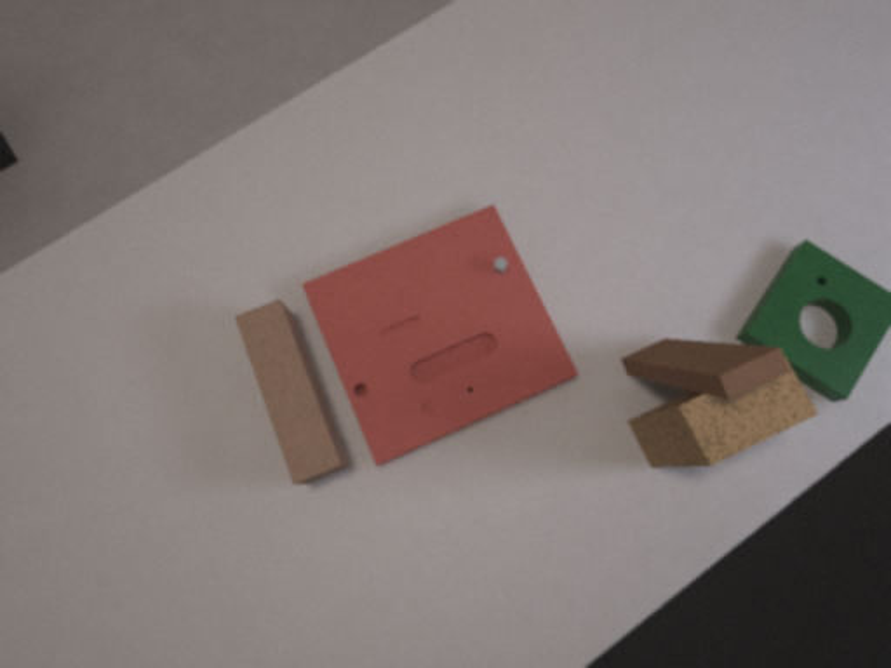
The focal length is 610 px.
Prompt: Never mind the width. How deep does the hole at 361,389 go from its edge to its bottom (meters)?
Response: 0.013 m.

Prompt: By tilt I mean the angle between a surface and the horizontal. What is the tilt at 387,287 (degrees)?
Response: 0 deg.

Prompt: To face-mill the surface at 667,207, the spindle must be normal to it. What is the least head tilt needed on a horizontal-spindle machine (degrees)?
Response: 90 deg.

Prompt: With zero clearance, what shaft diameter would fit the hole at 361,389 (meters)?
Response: 0.011 m.

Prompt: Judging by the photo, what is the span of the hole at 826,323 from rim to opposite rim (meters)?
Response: 0.042 m.

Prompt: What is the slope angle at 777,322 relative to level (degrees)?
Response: 0 deg.

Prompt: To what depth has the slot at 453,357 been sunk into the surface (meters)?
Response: 0.007 m.

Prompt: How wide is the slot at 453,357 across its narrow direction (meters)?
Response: 0.018 m.

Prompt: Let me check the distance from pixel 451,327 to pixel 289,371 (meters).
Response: 0.133 m.

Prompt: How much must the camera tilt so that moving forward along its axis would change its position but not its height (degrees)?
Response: 77 deg.

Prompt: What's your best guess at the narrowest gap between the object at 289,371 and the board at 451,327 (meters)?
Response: 0.017 m.

